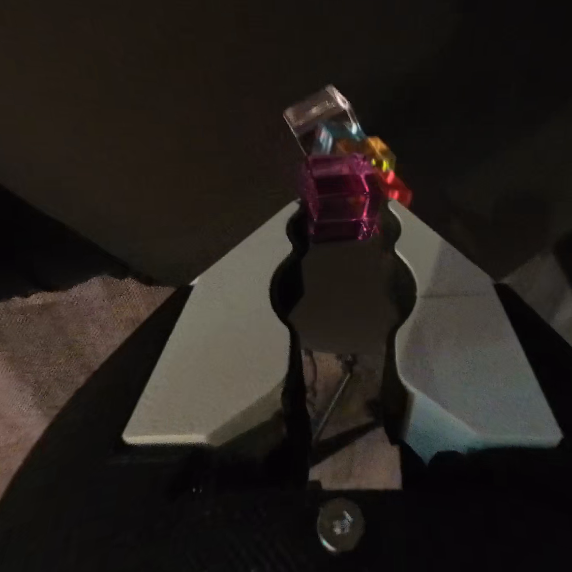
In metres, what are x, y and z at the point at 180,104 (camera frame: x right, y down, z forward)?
(-0.063, -0.112, 0.250)

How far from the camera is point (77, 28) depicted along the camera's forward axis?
21.4 centimetres

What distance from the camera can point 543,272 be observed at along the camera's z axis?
119.0 cm

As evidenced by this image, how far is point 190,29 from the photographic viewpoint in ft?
0.719

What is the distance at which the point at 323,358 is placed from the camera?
51.33 inches

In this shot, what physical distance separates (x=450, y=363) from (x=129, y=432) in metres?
0.055

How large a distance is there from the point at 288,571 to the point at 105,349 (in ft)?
3.725

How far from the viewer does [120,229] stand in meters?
0.318

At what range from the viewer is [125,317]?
3.372 ft

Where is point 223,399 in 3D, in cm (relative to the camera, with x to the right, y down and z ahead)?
(-1.0, 1.8, 7.4)

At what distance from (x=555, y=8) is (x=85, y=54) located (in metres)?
0.300

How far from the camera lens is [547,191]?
13.42 inches

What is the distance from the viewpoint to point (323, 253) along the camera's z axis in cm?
35.4

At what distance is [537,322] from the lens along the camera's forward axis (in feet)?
0.258

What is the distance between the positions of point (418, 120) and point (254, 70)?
4.86 inches

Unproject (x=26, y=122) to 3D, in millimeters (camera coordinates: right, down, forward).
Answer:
(-146, -97, 250)
